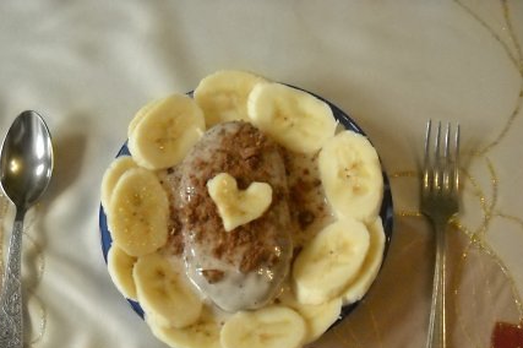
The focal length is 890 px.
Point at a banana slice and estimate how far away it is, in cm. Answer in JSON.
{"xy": [352, 175], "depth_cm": 47.2}
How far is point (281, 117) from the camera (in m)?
0.483
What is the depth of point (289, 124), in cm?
48.3
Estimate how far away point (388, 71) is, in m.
0.537
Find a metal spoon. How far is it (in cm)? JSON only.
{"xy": [25, 195], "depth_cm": 50.9}
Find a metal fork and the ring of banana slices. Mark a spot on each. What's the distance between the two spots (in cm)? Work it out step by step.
Metal fork: at (439, 218), depth ≈ 49.8 cm
Ring of banana slices: at (316, 256), depth ≈ 46.5 cm
Gap across the image ≈ 7.5 cm
Depth gap = 49.8 - 46.5 = 3.3 cm
Straight-line distance = √(gap across the image² + depth gap²) = √(7.5² + 3.3²) = 8.2 cm
